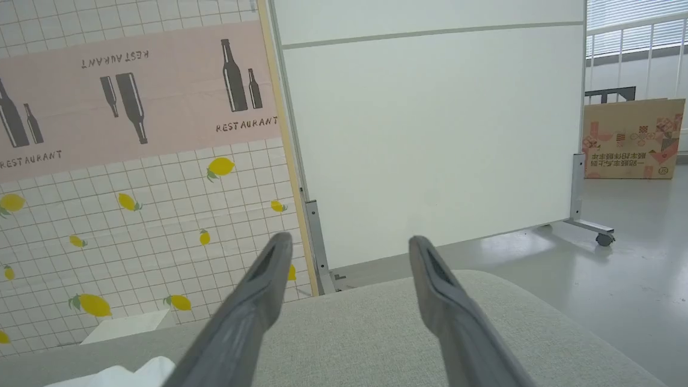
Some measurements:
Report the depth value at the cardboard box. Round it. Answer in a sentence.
It's roughly 1.8 meters from the lens.
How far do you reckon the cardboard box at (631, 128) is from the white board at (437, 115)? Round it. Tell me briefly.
Approximately 1.6 meters.
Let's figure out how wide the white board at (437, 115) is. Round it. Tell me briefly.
Just about 0.8 meters.
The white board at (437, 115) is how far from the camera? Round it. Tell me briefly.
Approximately 1.1 meters.
